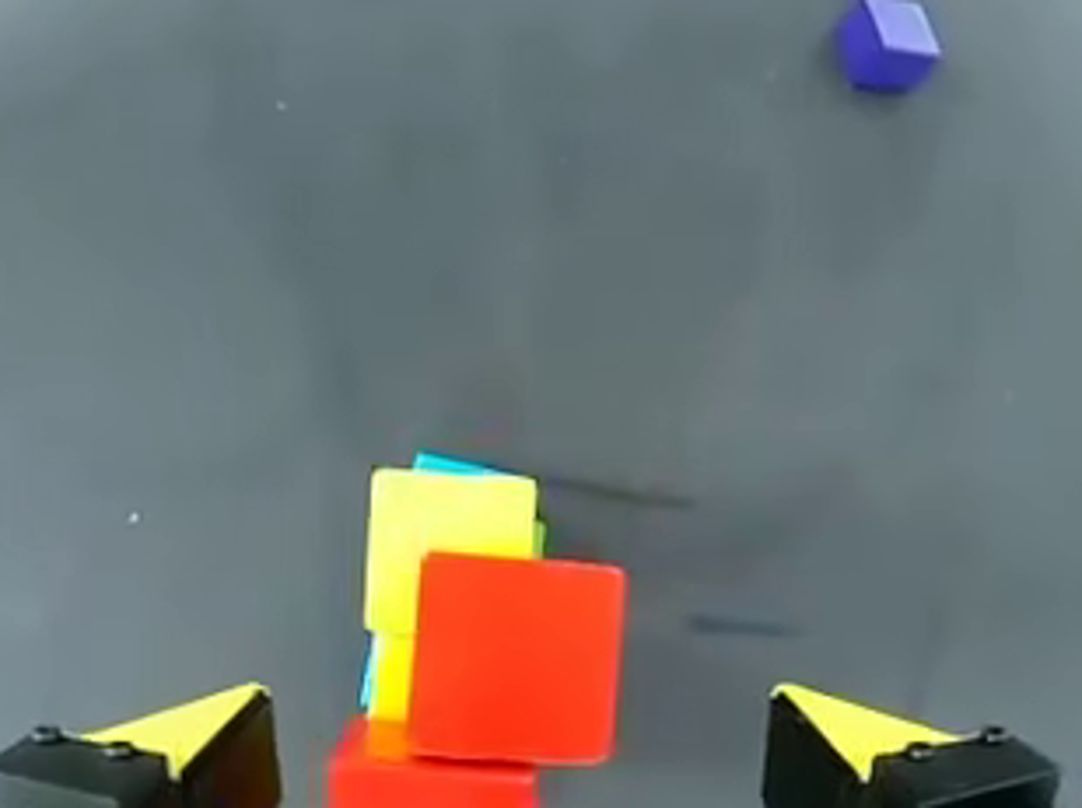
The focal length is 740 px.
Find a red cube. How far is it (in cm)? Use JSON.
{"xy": [519, 638], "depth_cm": 10.4}
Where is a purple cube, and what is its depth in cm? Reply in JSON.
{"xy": [887, 40], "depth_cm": 23.7}
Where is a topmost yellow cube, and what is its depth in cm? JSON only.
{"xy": [421, 512], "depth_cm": 13.4}
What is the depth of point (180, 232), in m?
0.224
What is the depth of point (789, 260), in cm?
24.6
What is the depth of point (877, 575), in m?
0.232
